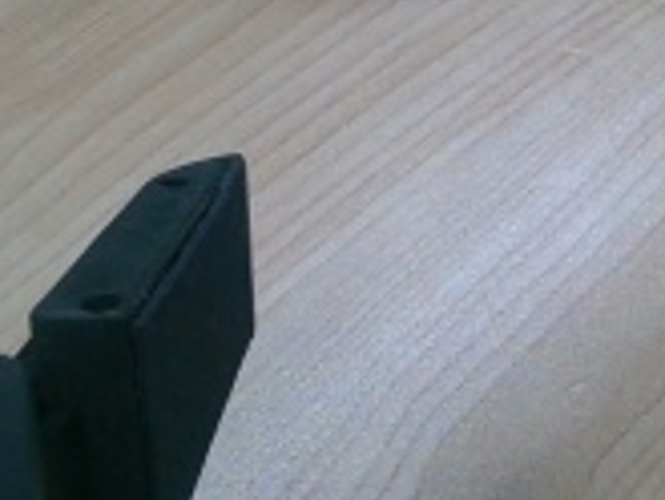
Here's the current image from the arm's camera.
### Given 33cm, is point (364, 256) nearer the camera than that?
yes

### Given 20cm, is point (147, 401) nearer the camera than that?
yes

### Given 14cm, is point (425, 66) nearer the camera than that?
no

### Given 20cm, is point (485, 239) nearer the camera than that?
yes

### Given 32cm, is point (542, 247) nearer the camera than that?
yes

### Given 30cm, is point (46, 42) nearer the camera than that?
yes

